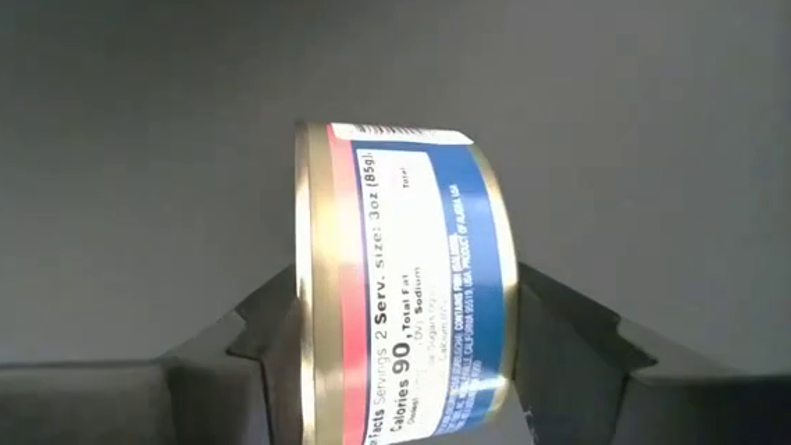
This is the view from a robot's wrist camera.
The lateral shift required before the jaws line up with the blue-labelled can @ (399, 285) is 0.6 centimetres left.
